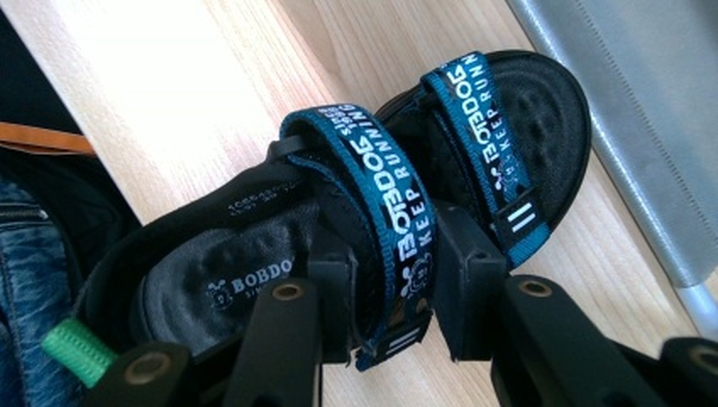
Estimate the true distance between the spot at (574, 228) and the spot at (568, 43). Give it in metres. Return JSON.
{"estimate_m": 0.089}
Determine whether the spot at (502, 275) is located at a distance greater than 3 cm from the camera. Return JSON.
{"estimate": true}
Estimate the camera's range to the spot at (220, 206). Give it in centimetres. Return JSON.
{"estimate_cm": 9.6}
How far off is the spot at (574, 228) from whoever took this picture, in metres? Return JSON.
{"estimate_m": 0.182}
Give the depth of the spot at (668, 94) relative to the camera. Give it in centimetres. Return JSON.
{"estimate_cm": 17.7}
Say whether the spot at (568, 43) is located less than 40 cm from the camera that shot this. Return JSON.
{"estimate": true}
